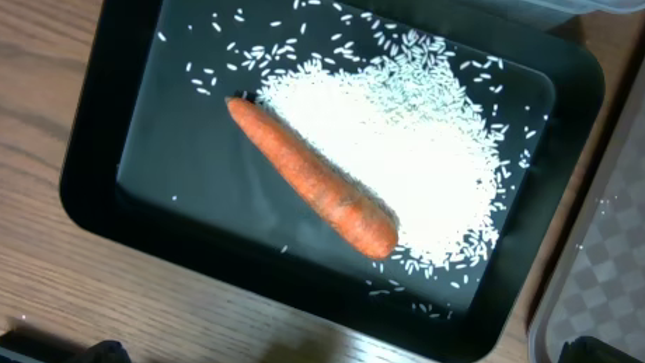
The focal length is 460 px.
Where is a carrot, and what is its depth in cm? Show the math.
Location: (362, 223)
Endpoints: (228, 98), (391, 250)
Span in the image = sqrt((391 - 228)^2 + (250 - 98)^2) = 223 px
True span ≈ 13.6 cm
Depth = focal length * true span / span in the image = 460 * 13.6 / 223 = 28.1 cm
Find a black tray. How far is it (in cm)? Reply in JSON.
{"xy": [157, 180], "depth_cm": 30.1}
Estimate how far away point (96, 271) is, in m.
0.316
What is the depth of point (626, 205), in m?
0.272
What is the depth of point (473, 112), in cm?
27.5
